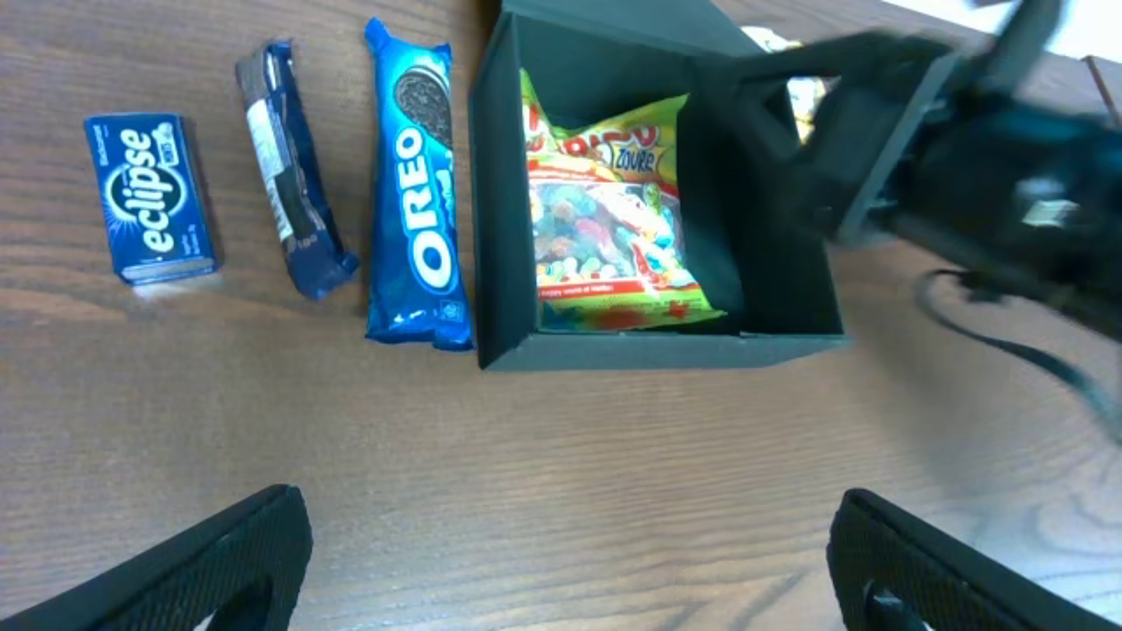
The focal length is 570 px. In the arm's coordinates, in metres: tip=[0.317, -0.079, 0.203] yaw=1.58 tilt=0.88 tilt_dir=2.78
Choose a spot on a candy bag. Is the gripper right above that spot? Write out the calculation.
Candy bag: at (617, 286)
Where the gripper would land: (387, 519)
Offset right in the picture ≈ 0.116 m
Offset up in the picture ≈ 0.133 m
Picture right, in the arm's axes = (cos(yaw), sin(yaw)) = (cos(1.58), sin(1.58)) = (-0.009, 1.000)
Picture up, in the arm's axes = (-sin(yaw), cos(yaw)) = (-1.000, -0.009)
Move = offset right × picture right + offset up × picture up = 0.116 × (-0.009, 1.000) + 0.133 × (-1.000, -0.009) = (-0.134, 0.115) m
Target = tip + move = (0.317, -0.079) + (-0.134, 0.115) = (0.183, 0.036) m
Distance to move = √((-0.134)² + 0.115²) = 0.177 m
Lined up (within 0.02 m)? 0.177 ≥ 0.02, so no
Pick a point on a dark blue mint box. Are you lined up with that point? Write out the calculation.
Dark blue mint box: at (162, 246)
Where the gripper would land: (387, 519)
Offset right in the picture ≈ -0.115 m
Offset up in the picture ≈ 0.115 m
Picture right, in the arm's axes = (cos(yaw), sin(yaw)) = (cos(1.58), sin(1.58)) = (-0.009, 1.000)
Picture up, in the arm's axes = (-sin(yaw), cos(yaw)) = (-1.000, -0.009)
Move = offset right × picture right + offset up × picture up = -0.115 × (-0.009, 1.000) + 0.115 × (-1.000, -0.009) = (-0.114, -0.116) m
Target = tip + move = (0.317, -0.079) + (-0.114, -0.116) = (0.203, -0.195) m
Distance to move = √((-0.114)² + (-0.116)²) = 0.163 m
Lined up (within 0.02 m)? 0.163 ≥ 0.02, so no
